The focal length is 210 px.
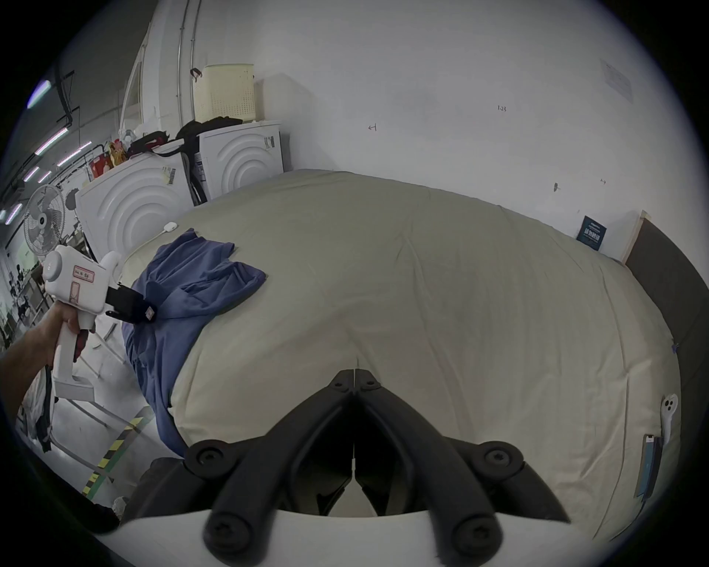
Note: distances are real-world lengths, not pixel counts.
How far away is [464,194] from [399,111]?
0.548 metres

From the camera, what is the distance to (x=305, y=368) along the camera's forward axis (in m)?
0.230

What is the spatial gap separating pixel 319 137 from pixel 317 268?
1.188 meters

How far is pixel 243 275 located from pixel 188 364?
18.0cm

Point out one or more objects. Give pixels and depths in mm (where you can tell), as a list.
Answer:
- shirt [200,277]: 344 mm
- white controller [670,414]
- fan [41,220]

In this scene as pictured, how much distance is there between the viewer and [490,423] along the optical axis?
0.552 feet

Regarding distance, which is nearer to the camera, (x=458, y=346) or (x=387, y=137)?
(x=458, y=346)

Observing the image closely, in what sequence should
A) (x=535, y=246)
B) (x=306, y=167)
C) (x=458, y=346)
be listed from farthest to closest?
(x=306, y=167)
(x=535, y=246)
(x=458, y=346)

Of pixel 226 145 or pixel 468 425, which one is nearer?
pixel 468 425

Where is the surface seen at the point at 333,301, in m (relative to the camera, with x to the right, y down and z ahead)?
(-0.032, 0.026, 0.314)

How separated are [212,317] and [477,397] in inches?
15.23

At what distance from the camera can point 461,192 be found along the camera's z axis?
910 millimetres

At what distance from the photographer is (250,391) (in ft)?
0.665

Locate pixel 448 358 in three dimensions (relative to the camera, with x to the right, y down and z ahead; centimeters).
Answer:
(11.9, 9.5, 23.8)

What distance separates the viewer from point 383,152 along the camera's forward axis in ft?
3.293

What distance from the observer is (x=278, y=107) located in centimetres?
109.0

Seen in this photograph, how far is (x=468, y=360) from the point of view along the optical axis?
9.15 inches

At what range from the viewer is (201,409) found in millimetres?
175
